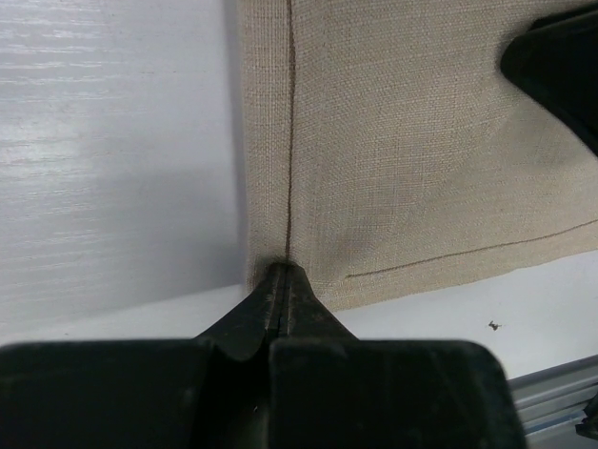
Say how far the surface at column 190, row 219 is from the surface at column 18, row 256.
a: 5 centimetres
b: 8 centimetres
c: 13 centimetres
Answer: a
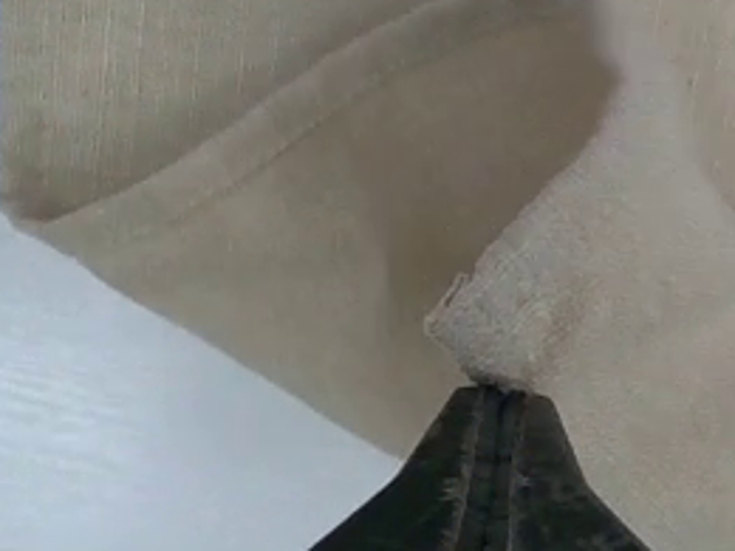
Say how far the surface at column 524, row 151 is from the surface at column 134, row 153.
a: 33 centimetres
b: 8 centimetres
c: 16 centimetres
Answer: b
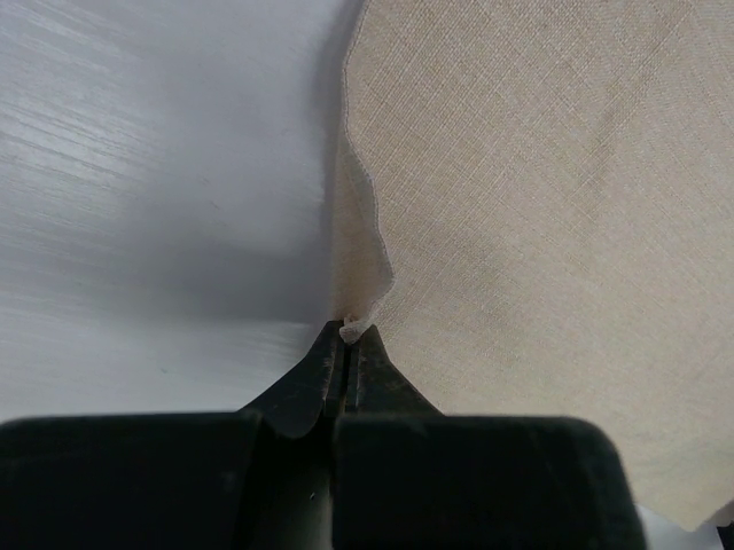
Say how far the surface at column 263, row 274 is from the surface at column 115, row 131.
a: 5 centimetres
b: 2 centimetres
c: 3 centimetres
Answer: a
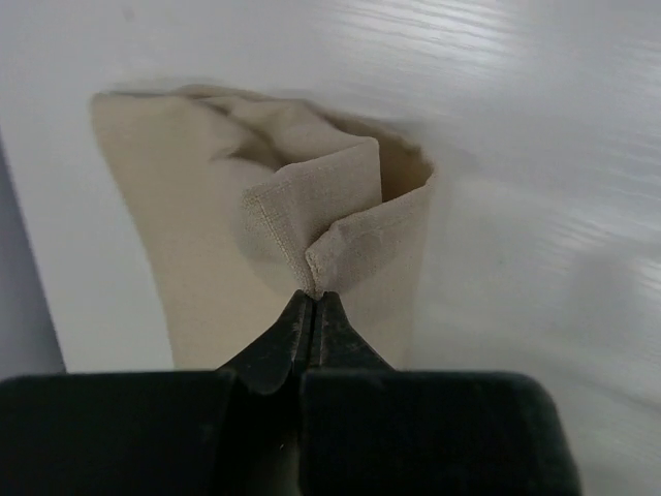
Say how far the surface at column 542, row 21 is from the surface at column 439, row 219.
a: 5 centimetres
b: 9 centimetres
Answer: b
